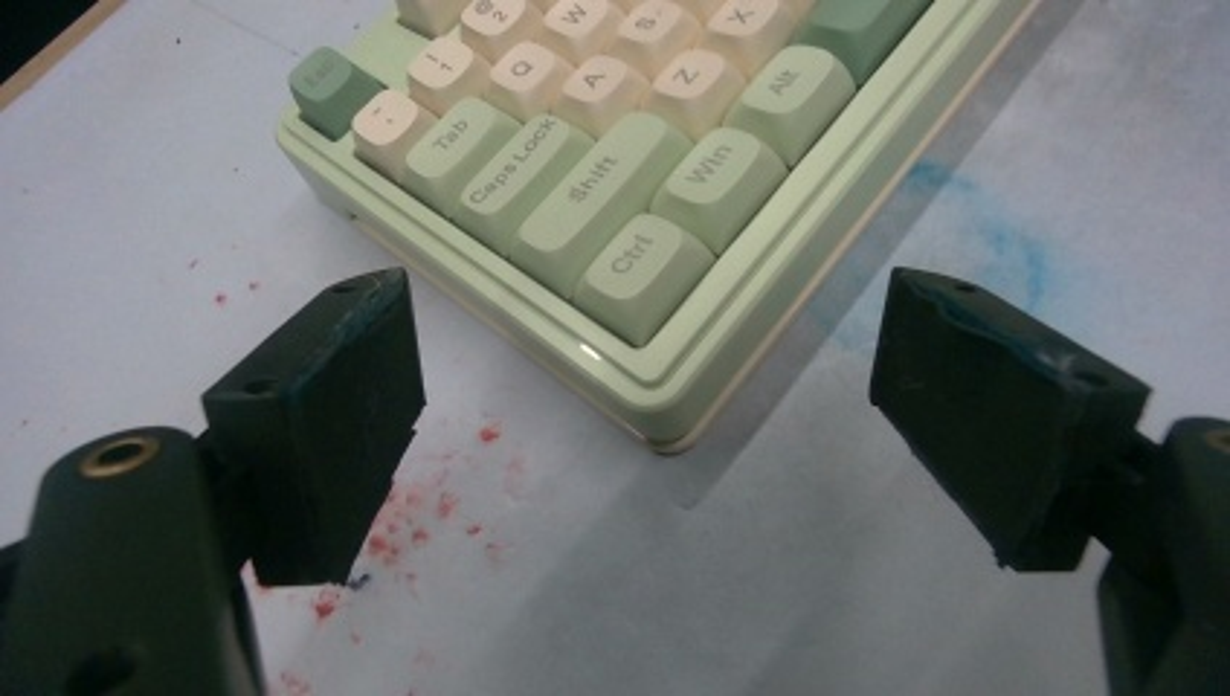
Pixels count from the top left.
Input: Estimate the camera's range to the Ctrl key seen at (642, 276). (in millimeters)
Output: 112 millimeters
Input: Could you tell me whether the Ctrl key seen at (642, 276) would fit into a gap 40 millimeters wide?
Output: yes
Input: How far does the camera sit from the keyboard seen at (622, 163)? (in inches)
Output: 4.9 inches
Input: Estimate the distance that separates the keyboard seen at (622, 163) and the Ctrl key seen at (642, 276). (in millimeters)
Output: 27 millimeters
